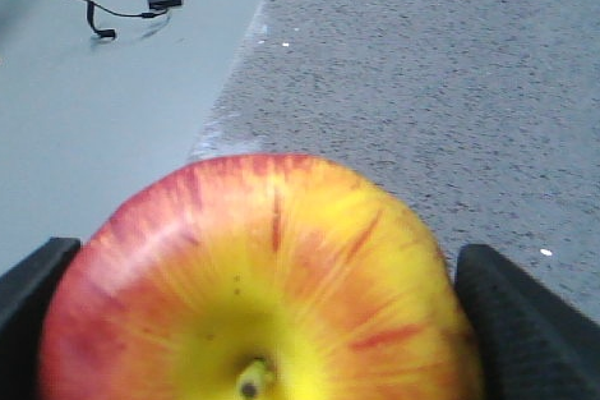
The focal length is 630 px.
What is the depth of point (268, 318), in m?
0.095
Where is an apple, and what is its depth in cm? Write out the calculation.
Pixel: (262, 308)
Opposite edges: (50, 304), (458, 304)
Size in pixels = 458 - 50 = 408 px
Physical size ≈ 6.3 cm
Depth = focal length × physical size / size in pixels = 630 × 6.3 / 408 = 9.7 cm
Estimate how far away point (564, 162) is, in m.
0.483
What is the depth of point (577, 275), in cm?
42.4
